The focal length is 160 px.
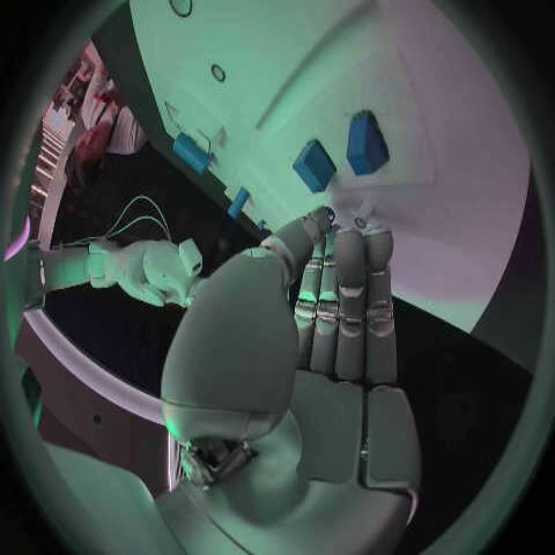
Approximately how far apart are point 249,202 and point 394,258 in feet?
0.732

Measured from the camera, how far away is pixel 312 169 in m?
0.077

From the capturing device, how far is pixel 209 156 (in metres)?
0.183

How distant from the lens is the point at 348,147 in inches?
2.06

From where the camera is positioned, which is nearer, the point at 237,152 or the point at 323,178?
the point at 323,178

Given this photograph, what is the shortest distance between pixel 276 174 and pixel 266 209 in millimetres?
97

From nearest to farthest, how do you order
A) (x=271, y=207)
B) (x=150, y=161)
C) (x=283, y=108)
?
(x=283, y=108) → (x=271, y=207) → (x=150, y=161)

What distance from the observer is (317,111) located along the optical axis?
0.198 ft

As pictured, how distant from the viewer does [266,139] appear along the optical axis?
0.342ft

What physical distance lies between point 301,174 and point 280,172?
0.059 metres

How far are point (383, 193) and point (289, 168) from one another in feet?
0.244

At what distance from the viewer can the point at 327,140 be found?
70 millimetres

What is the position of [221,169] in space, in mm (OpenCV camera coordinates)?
(-91, -138, 219)

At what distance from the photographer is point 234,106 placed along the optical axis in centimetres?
8.7

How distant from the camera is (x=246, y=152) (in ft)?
0.449

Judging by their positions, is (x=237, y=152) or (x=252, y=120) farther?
(x=237, y=152)

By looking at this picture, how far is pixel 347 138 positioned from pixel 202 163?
0.204 m

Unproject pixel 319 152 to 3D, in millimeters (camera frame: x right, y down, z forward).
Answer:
(23, -57, 76)

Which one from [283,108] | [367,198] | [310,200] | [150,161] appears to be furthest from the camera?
[150,161]

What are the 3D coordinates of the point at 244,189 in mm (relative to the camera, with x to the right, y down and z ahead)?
(-46, -96, 199)

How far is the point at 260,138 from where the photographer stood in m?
0.107

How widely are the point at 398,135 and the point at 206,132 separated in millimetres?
157

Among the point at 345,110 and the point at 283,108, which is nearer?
the point at 345,110
